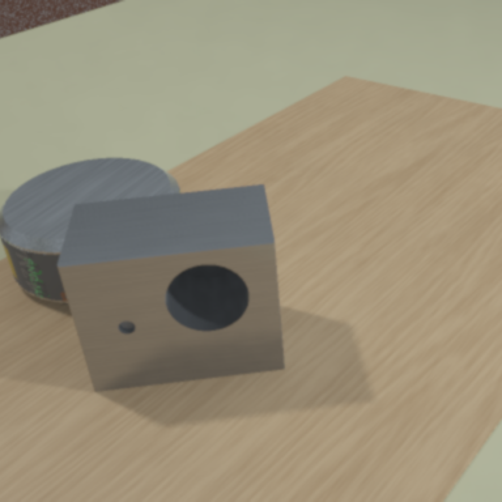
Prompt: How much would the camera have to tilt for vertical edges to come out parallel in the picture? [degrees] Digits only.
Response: 34

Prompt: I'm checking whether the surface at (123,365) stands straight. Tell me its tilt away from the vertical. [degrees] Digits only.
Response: 0

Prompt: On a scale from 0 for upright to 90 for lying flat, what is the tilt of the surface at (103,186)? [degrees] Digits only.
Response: 90

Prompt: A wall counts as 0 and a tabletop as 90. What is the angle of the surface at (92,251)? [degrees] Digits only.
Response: 90

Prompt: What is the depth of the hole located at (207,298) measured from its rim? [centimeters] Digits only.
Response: 3.3

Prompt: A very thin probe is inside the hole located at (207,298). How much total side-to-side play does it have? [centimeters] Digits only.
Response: 3.0

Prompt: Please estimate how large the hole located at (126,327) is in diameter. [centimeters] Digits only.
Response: 0.6

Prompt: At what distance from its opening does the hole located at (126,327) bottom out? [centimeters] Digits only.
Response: 0.3

